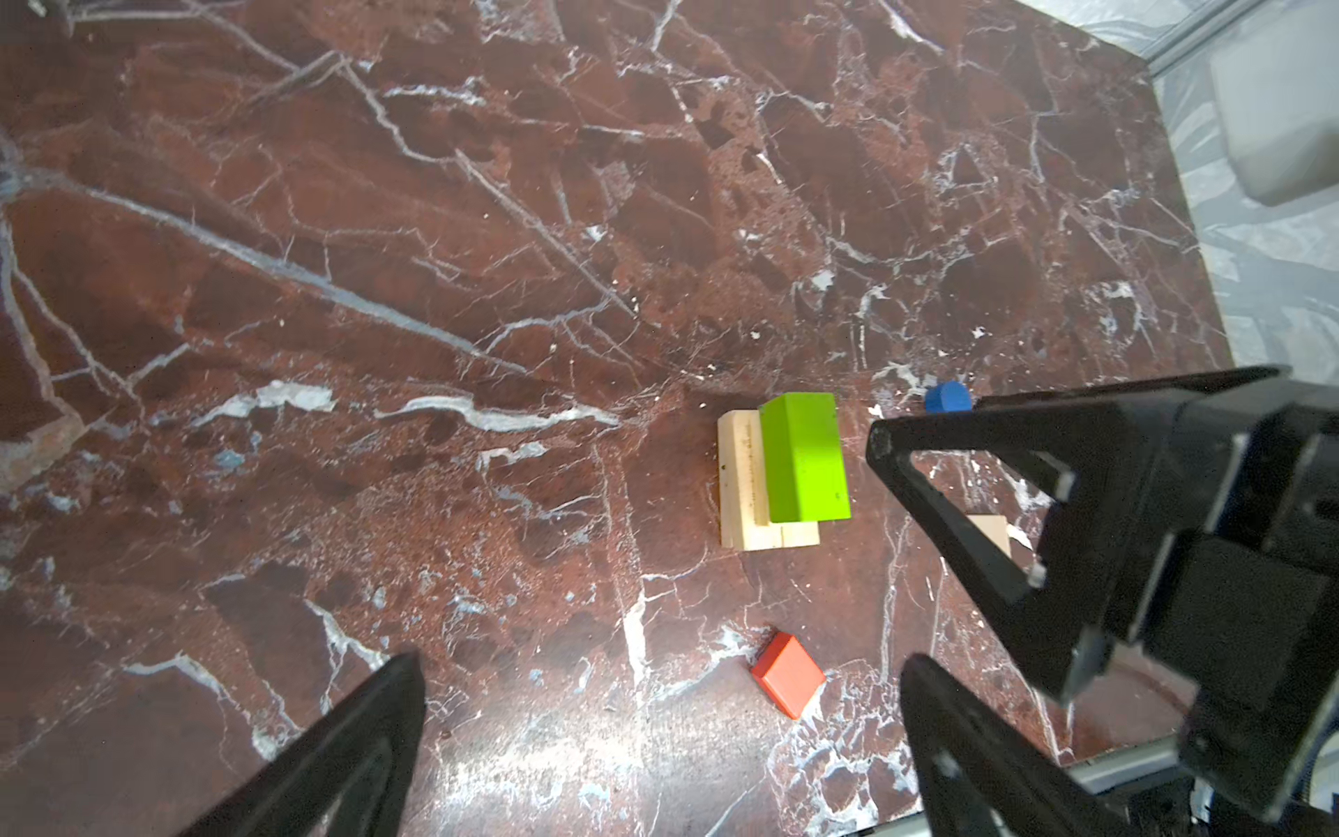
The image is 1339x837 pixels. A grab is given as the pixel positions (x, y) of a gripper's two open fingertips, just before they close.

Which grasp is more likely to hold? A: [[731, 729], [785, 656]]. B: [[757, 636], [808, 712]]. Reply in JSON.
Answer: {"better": "B", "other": "finger_hits_object"}

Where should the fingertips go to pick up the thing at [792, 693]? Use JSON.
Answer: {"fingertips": [[755, 714], [808, 636]]}

